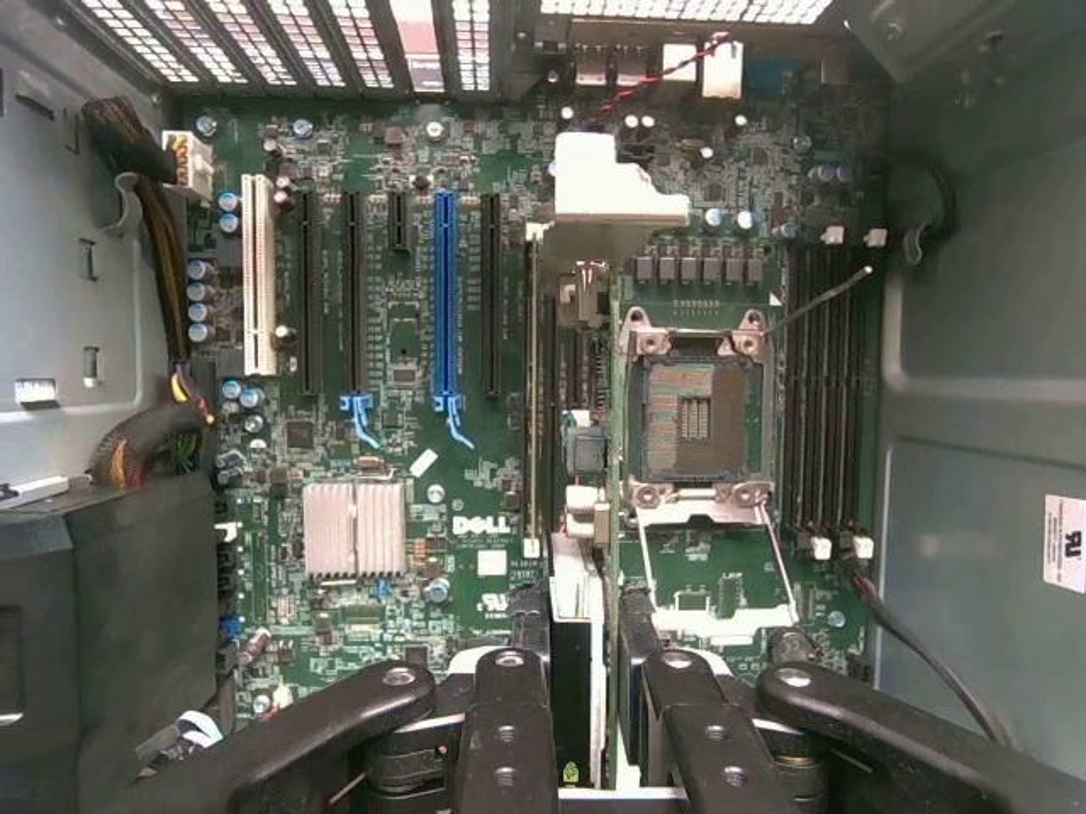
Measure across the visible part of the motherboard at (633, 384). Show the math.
True size ≈ 30.6 cm
Edges: (219, 411), (876, 369)
Apparent size = sqrt((876 - 219)^2 + (411 - 369)^2) = 658 px
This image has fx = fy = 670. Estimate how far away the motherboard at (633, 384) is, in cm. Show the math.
Distance from the camera = focal length * true size / apparent size = 670 * 30.6 / 658 = 31.2 cm
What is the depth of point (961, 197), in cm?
27.1
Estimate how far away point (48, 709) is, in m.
0.184
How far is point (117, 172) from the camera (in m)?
0.254
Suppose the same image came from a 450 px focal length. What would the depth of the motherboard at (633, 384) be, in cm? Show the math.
Distance from the camera = focal length * true size / apparent size = 450 * 30.6 / 658 = 20.9 cm
